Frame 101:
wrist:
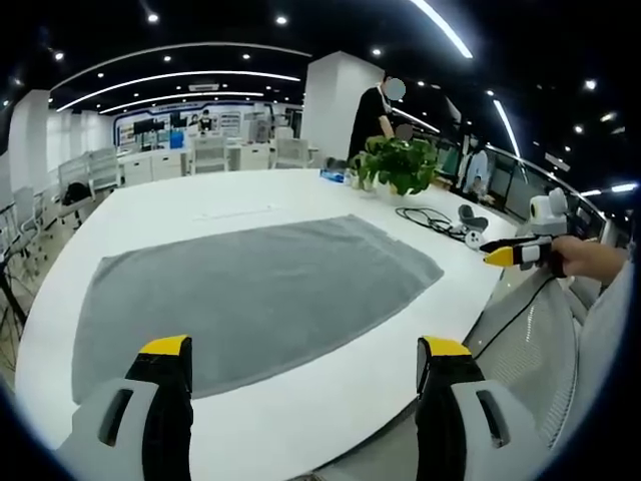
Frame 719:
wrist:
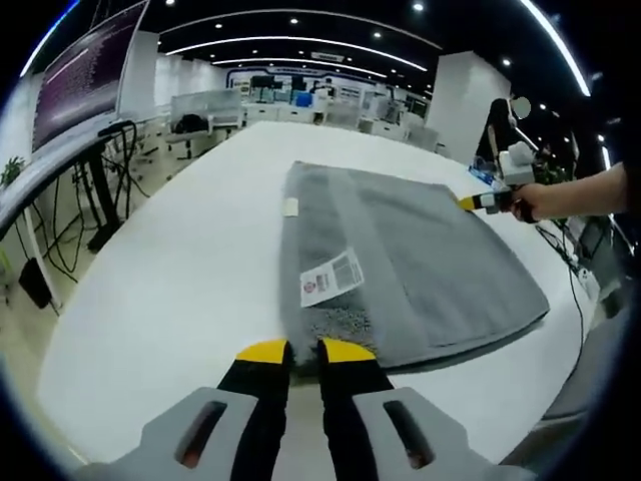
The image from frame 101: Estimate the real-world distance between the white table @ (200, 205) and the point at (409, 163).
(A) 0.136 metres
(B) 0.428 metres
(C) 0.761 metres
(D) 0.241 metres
C
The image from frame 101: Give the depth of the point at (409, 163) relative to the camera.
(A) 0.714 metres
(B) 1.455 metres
A
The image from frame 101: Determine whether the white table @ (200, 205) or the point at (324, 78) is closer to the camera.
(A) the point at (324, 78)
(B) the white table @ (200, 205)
B
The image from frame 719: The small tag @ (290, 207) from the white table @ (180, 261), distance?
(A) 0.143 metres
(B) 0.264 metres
A
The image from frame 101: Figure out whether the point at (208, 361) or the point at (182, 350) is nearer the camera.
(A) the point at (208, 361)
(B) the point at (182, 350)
B
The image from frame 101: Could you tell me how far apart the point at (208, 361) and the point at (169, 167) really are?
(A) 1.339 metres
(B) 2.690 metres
B
